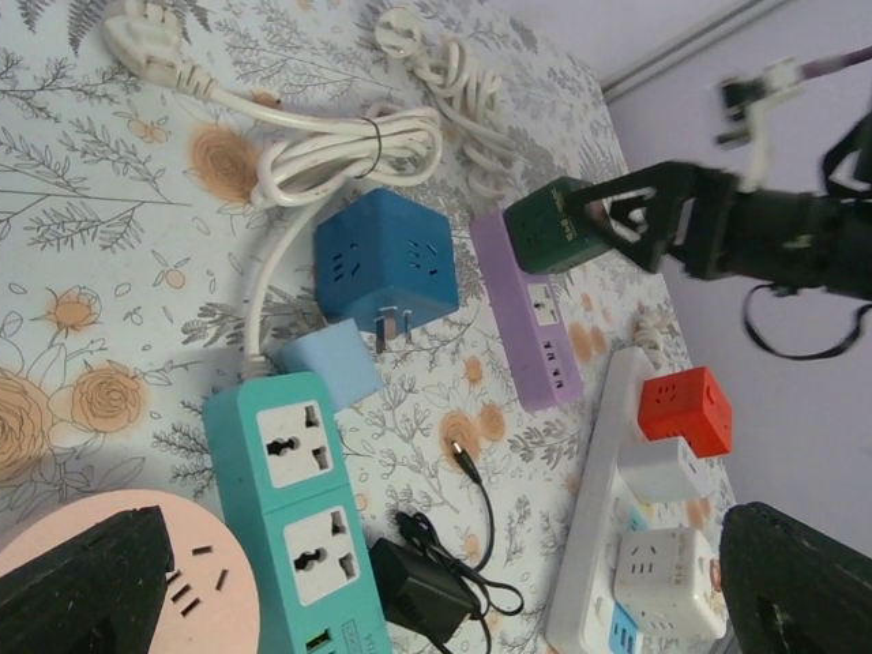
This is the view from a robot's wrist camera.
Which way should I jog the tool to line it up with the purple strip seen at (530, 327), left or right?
Right
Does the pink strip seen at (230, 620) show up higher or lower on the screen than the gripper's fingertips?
Lower
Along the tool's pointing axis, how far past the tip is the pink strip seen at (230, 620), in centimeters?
8.0 centimeters
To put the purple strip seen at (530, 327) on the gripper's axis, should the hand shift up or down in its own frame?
Down
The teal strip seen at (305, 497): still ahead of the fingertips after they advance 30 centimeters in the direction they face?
No
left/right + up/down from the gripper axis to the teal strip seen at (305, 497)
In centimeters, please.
5.8 centimeters to the left and 10.7 centimeters down
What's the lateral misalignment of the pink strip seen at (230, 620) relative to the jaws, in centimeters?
7.7 centimeters to the left
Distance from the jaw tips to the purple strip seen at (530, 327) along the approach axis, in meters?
0.331 meters
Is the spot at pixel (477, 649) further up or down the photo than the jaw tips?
Down
